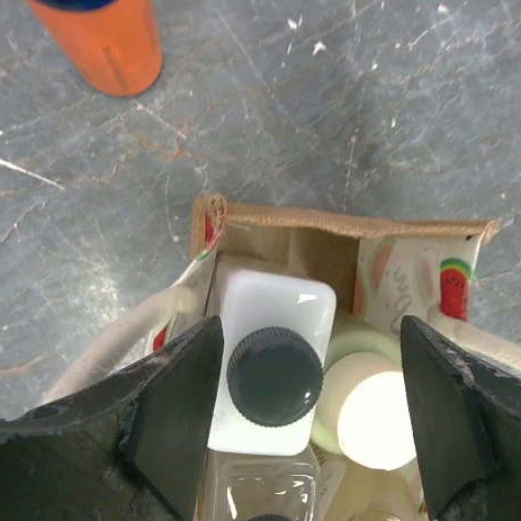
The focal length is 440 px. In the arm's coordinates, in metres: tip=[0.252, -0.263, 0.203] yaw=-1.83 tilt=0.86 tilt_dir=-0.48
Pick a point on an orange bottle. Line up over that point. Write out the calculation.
Orange bottle: pixel (101, 43)
Going straight down, the gripper lands at: (293, 314)
Offset right in the image: about -0.080 m
Offset up in the image: about 0.128 m
Image right, in the arm's axes = (cos(yaw), sin(yaw)) = (cos(-1.83), sin(-1.83)) = (-0.256, -0.967)
Image up, in the arm's axes = (-sin(yaw), cos(yaw)) = (0.967, -0.256)
Move = offset right * image right + offset up * image up = -0.080 * (-0.256, -0.967) + 0.128 * (0.967, -0.256) = (0.144, 0.045) m
Target = tip + move = (0.252, -0.263) + (0.144, 0.045) = (0.396, -0.218) m
Length of the move = sqrt(0.144^2 + 0.045^2) = 0.151 m
Lined up before the move (within 0.02 m)? 0.151 >= 0.02, so no
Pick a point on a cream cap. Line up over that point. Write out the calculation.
Cream cap: pixel (368, 420)
Going straight down, the gripper lands at: (293, 314)
Offset right in the image: about 0.035 m
Offset up in the image: about -0.049 m
Image right, in the arm's axes = (cos(yaw), sin(yaw)) = (cos(-1.83), sin(-1.83)) = (-0.256, -0.967)
Image up, in the arm's axes = (-sin(yaw), cos(yaw)) = (0.967, -0.256)
Move = offset right * image right + offset up * image up = 0.035 * (-0.256, -0.967) + (-0.049) * (0.967, -0.256) = (-0.056, -0.021) m
Target = tip + move = (0.252, -0.263) + (-0.056, -0.021) = (0.196, -0.284) m
Length of the move = sqrt((-0.056)^2 + (-0.021)^2) = 0.060 m
Lined up before the move (within 0.02 m)? 0.060 >= 0.02, so no
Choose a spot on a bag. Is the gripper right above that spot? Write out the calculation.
Bag: pixel (343, 221)
Going straight down, the gripper lands at: (293, 314)
Offset right in the image: about 0.030 m
Offset up in the image: about 0.039 m
Image right, in the arm's axes = (cos(yaw), sin(yaw)) = (cos(-1.83), sin(-1.83)) = (-0.256, -0.967)
Image up, in the arm's axes = (-sin(yaw), cos(yaw)) = (0.967, -0.256)
Move = offset right * image right + offset up * image up = 0.030 * (-0.256, -0.967) + 0.039 * (0.967, -0.256) = (0.030, -0.039) m
Target = tip + move = (0.252, -0.263) + (0.030, -0.039) = (0.282, -0.302) m
Length of the move = sqrt(0.030^2 + (-0.039)^2) = 0.049 m
Lined up (within 0.02 m)? 0.049 >= 0.02, so no
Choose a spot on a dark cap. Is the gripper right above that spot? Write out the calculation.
Dark cap: pixel (274, 377)
Going straight down, the gripper lands at: (293, 314)
Offset right in the image: about -0.010 m
Offset up in the image: about -0.020 m
Image right, in the arm's axes = (cos(yaw), sin(yaw)) = (cos(-1.83), sin(-1.83)) = (-0.256, -0.967)
Image up, in the arm's axes = (-sin(yaw), cos(yaw)) = (0.967, -0.256)
Move = offset right * image right + offset up * image up = -0.010 * (-0.256, -0.967) + (-0.020) * (0.967, -0.256) = (-0.017, 0.015) m
Target = tip + move = (0.252, -0.263) + (-0.017, 0.015) = (0.235, -0.248) m
Length of the move = sqrt((-0.017)^2 + 0.015^2) = 0.023 m
Lined up (within 0.02 m)? 0.023 >= 0.02, so no
